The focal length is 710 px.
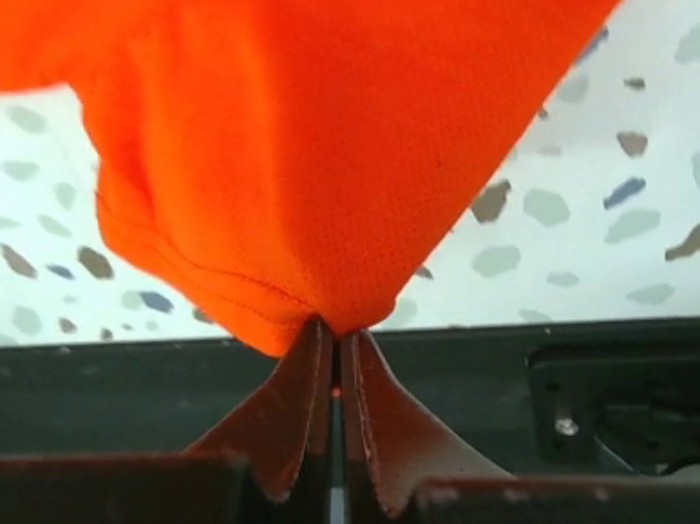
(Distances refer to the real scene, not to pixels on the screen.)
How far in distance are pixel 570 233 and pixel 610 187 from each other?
24 millimetres

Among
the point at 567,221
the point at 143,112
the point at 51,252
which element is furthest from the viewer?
the point at 51,252

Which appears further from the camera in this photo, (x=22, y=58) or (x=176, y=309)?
(x=176, y=309)

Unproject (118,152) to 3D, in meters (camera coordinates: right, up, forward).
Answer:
(-0.077, 0.037, 0.236)

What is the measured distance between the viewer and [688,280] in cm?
26.8

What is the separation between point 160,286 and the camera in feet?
1.054

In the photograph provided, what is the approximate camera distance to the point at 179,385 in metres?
0.361

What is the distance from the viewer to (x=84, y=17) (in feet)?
0.761

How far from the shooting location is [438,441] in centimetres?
8.6

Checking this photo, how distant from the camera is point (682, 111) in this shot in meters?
0.226

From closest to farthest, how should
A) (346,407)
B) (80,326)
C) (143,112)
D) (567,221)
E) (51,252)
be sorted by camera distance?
(346,407) → (143,112) → (567,221) → (51,252) → (80,326)

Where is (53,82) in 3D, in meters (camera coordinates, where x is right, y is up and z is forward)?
(-0.107, 0.065, 0.252)

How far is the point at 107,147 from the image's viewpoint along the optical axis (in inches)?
9.31

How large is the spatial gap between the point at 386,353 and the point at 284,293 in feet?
0.573

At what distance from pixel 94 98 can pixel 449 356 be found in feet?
0.589

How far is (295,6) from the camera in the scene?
8.25 inches

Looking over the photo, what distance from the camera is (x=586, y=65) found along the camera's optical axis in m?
0.222

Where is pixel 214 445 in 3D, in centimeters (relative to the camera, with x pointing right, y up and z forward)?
(-1.6, -2.2, 8.5)

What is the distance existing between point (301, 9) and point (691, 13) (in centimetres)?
11.4

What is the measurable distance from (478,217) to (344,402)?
17.7 cm

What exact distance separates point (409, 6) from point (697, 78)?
9.3 centimetres

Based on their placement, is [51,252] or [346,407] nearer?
[346,407]

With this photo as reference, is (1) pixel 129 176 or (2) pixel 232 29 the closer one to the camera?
(2) pixel 232 29
